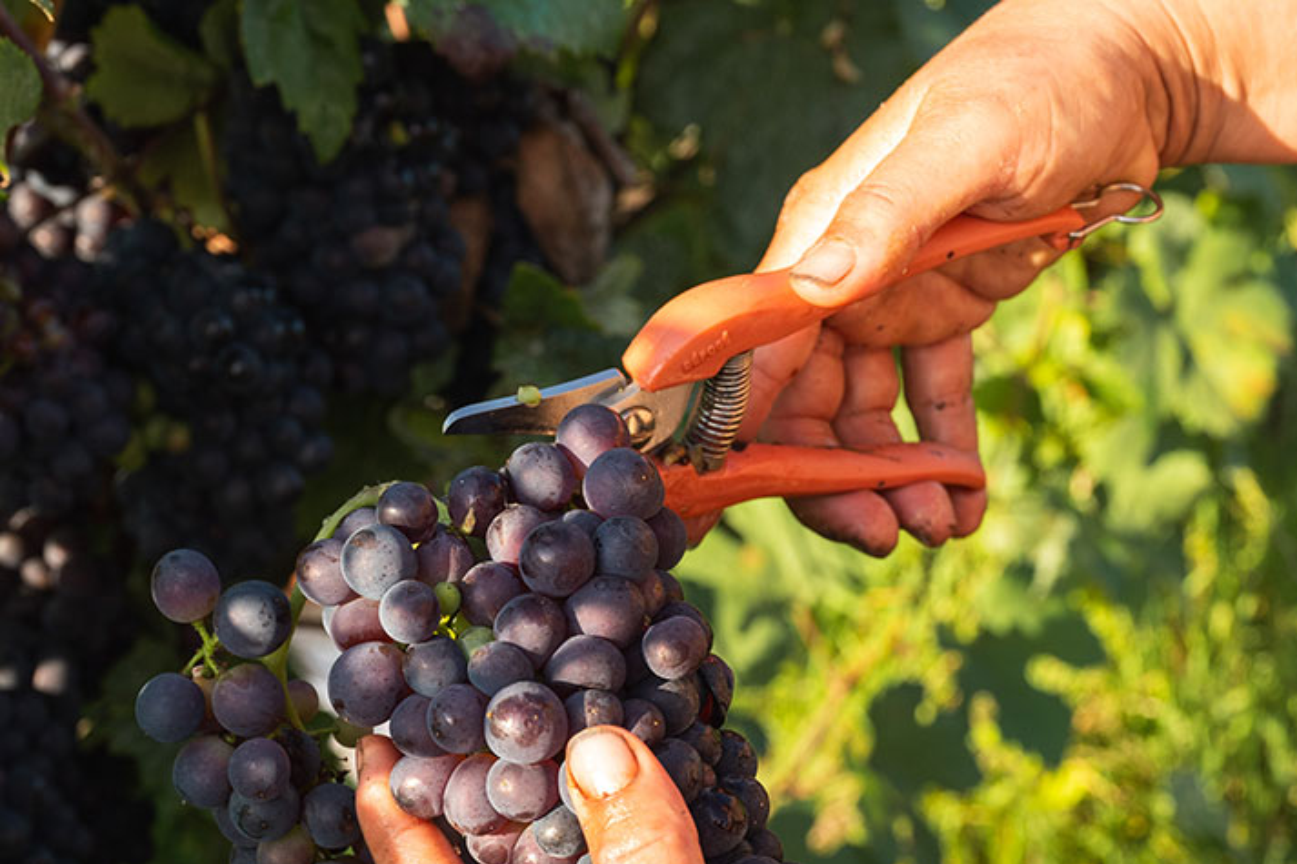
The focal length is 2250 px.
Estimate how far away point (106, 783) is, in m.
0.700
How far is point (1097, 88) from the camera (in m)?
0.637
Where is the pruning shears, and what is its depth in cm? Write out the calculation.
Location: (717, 379)
Edges: (450, 433), (1159, 215)
Apparent size = sqrt((1159 - 450)**2 + (433 - 215)**2) = 742 px
Real size ~ 19.3 cm
Distance from the camera = focal length * real size / apparent size = 2250 * 19.3 / 742 = 58.5 cm
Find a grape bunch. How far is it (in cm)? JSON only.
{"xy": [504, 693], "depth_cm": 49.3}
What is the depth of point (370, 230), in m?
0.646
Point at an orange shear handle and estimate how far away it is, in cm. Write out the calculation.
Location: (783, 310)
Edges: (623, 361), (1077, 211)
Apparent size = sqrt((1077 - 623)**2 + (361 - 211)**2) = 478 px
Real size ~ 12.1 cm
Distance from the camera = focal length * real size / apparent size = 2250 * 12.1 / 478 = 57.0 cm
